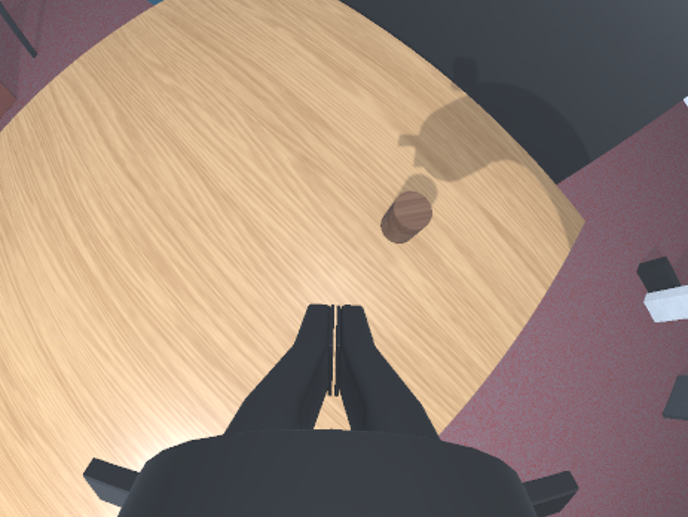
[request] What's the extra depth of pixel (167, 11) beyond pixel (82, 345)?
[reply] 11.1 cm
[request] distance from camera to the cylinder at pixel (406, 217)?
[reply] 31.1 cm
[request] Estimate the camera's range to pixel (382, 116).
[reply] 39.5 cm
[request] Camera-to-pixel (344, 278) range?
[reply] 34.5 cm
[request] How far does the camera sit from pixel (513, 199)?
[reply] 39.6 cm
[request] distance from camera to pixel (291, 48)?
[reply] 40.3 cm
